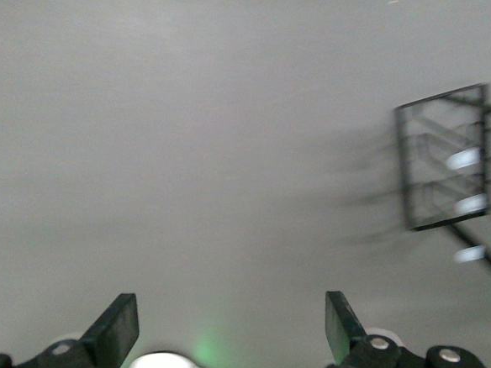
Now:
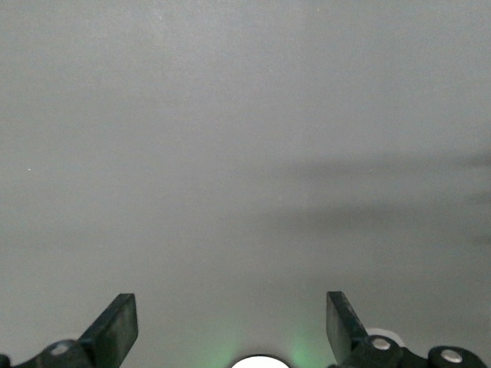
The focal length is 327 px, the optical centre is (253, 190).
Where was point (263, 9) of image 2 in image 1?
[102, 30]
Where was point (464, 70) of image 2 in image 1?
[303, 81]
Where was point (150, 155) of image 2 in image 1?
[23, 171]
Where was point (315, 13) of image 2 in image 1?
[152, 32]
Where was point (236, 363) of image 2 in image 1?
[138, 360]
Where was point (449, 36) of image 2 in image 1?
[283, 49]
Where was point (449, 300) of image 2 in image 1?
hidden
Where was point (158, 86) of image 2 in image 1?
[17, 106]
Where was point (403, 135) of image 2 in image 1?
[255, 144]
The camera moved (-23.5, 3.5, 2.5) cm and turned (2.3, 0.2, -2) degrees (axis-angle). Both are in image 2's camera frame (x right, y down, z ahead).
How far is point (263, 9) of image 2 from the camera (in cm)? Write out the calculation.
Same point in image 1: (102, 30)
Lens distortion: small
With the camera's turn undone = (102, 30) rotated by (-2.3, -0.2, 2) degrees = (109, 41)
Parallax in x = 109 - 263 = -154 px
Pixels from centre = 109 - 253 = -144 px
Depth = (focal length * move right - pixels from centre * move ahead) / parallax = (327 * (-23.5) - (-144) * 2.5) / (-154) = (-7684.5 - (-360)) / (-154) = -7324.5 / (-154) = 47.6 cm
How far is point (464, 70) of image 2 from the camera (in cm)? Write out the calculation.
Same point in image 1: (303, 81)
Lens distortion: small
With the camera's turn undone = (303, 81) rotated by (-2.3, -0.2, 2) degrees = (305, 97)
Parallax in x = 305 - 464 = -159 px
Pixels from centre = 305 - 253 = 52 px
Depth = (focal length * move right - pixels from centre * move ahead) / parallax = (327 * (-23.5) - 52 * 2.5) / (-159) = (-7684.5 - 130) / (-159) = -7814.5 / (-159) = 49.1 cm
